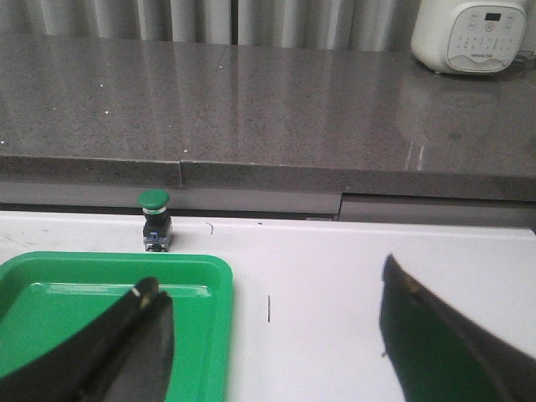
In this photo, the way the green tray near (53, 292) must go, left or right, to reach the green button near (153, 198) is right.
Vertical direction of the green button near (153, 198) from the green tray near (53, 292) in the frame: up
